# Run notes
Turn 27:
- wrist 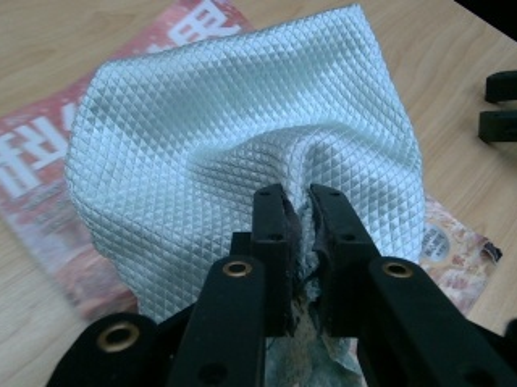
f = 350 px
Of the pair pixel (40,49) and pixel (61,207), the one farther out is pixel (40,49).
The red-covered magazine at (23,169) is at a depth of nineteen centimetres.
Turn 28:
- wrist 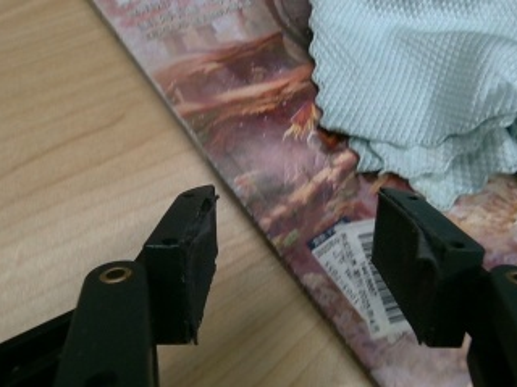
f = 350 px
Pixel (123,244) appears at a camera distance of twelve centimetres.
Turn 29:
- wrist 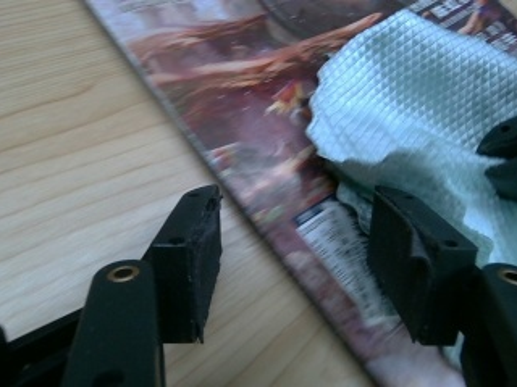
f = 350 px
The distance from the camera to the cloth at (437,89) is twelve centimetres.
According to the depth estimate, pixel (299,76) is fifteen centimetres from the camera.
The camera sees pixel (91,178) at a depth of eleven centimetres.
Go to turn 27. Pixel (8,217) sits eighteen centimetres from the camera.
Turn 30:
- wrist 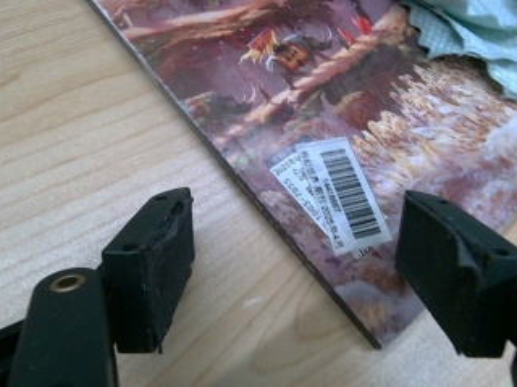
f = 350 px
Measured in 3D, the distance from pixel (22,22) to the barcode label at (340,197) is fourteen centimetres.
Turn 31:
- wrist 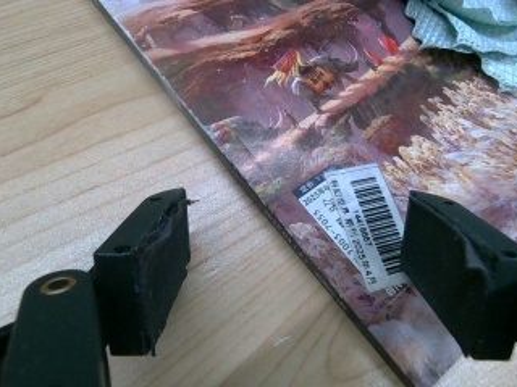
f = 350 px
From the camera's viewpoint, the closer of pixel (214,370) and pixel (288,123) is pixel (214,370).
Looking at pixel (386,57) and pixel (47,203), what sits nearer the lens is pixel (47,203).
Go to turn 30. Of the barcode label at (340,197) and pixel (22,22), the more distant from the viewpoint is pixel (22,22).
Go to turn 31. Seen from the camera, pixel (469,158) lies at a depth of twelve centimetres.
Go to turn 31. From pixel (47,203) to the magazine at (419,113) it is thirteen centimetres.
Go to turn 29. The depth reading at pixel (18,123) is twelve centimetres.
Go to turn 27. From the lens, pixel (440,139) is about twenty-seven centimetres away.
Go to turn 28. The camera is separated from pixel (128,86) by sixteen centimetres.
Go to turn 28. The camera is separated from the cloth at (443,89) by sixteen centimetres.
